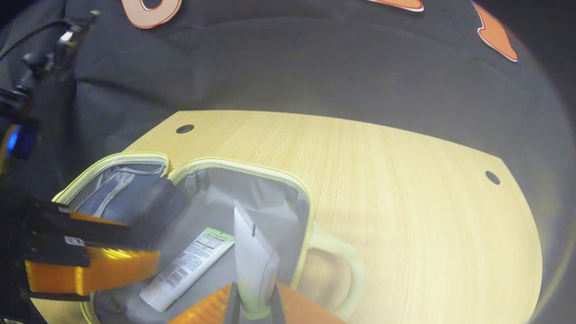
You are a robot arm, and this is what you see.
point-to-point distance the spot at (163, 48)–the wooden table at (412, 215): 729 mm
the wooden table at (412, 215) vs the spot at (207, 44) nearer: the wooden table at (412, 215)
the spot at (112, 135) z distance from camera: 650 mm
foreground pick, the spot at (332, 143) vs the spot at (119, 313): the spot at (119, 313)
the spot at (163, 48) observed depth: 467 mm
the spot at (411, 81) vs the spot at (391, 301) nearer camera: the spot at (391, 301)
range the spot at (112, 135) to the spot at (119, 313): 787 mm
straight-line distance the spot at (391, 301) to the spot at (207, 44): 674 mm
